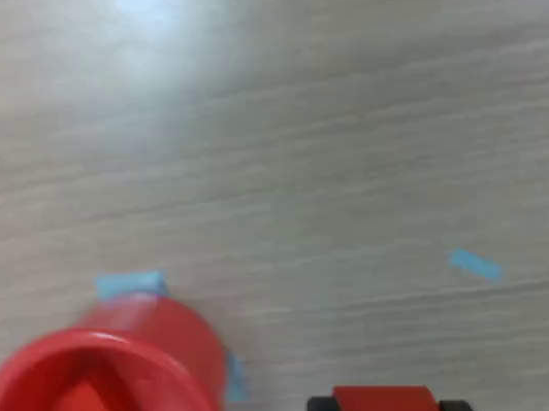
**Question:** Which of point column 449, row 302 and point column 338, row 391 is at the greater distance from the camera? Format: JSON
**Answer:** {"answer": "point column 449, row 302"}

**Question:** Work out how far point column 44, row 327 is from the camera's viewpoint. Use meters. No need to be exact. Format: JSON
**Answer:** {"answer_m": 0.30}

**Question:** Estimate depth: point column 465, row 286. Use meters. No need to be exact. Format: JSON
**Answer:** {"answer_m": 0.29}

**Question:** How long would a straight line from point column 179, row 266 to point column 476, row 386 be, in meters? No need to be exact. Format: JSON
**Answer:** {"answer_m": 0.15}

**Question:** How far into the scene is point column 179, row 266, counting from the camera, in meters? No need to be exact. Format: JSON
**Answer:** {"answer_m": 0.30}

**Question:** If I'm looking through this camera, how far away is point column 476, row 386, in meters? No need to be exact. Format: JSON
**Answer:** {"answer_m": 0.30}

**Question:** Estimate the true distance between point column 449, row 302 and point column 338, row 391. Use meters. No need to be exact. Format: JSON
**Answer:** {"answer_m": 0.14}

